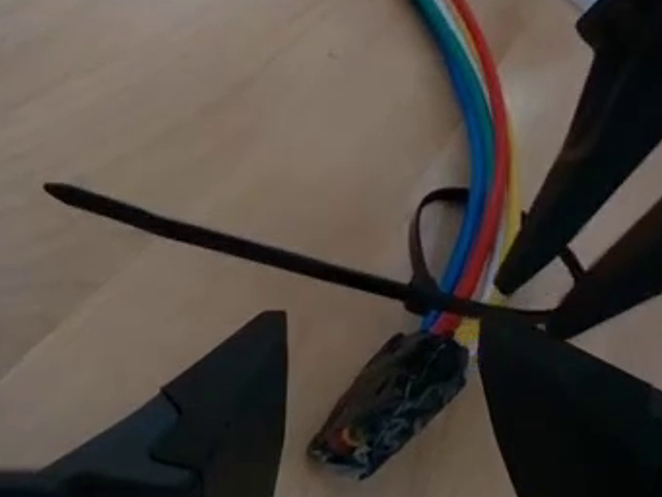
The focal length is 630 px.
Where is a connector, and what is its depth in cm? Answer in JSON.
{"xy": [391, 408], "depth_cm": 13.4}
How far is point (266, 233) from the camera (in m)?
0.162
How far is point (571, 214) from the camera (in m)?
0.155
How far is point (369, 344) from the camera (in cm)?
16.1
